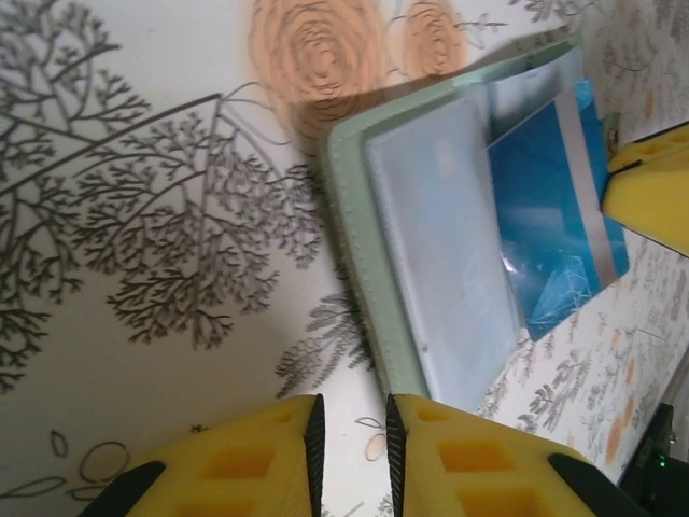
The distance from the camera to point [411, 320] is 11.5 centimeters.
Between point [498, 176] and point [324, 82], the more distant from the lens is point [498, 176].
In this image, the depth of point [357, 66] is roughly 10.0 centimeters.
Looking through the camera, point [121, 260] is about 7.0 centimeters away.
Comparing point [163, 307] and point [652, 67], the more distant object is point [652, 67].
